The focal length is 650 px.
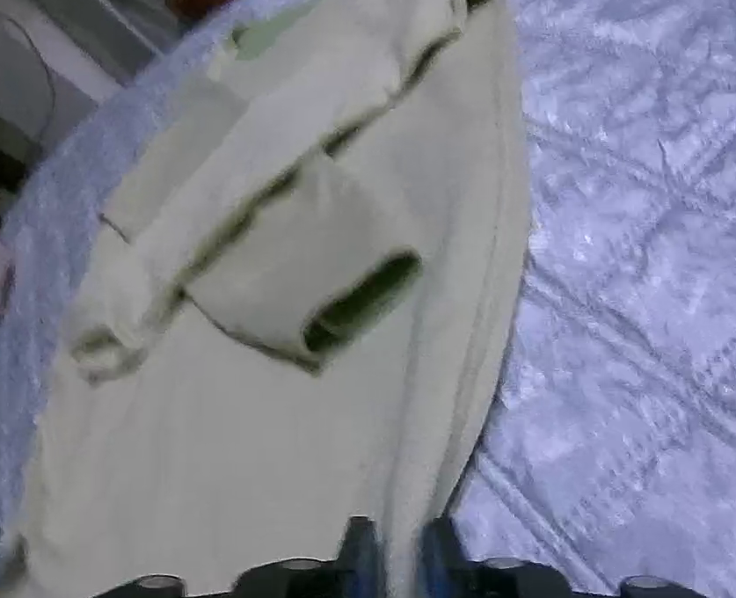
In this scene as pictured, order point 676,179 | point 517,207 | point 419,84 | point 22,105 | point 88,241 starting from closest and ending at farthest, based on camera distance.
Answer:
point 676,179, point 517,207, point 419,84, point 88,241, point 22,105

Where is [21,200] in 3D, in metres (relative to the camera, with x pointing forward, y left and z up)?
(0.883, 0.516, 0.162)

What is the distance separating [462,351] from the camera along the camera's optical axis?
0.193m

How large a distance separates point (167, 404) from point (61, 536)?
0.319 ft

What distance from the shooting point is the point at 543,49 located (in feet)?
0.876

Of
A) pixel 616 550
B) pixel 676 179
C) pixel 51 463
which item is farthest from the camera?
pixel 51 463

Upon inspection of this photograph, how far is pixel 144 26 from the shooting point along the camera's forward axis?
4.265 ft

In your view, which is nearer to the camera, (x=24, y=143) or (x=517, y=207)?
(x=517, y=207)

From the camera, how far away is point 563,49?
0.259 meters

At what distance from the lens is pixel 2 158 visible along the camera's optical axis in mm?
1394

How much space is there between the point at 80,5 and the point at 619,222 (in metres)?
1.399

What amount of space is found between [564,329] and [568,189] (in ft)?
0.182

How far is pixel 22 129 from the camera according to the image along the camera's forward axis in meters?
1.459

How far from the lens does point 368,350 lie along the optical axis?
227mm

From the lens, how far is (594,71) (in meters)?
0.239

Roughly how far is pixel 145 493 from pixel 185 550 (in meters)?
0.046

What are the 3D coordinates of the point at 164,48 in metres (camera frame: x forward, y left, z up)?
(1.324, 0.443, 0.556)

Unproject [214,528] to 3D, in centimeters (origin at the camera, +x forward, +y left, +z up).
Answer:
(23.1, 5.8, -8.4)

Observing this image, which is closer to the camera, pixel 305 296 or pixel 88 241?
pixel 305 296

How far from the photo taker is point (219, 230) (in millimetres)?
328

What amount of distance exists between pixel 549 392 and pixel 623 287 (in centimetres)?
3.8

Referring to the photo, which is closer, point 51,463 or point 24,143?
point 51,463

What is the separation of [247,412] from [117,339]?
0.129 meters
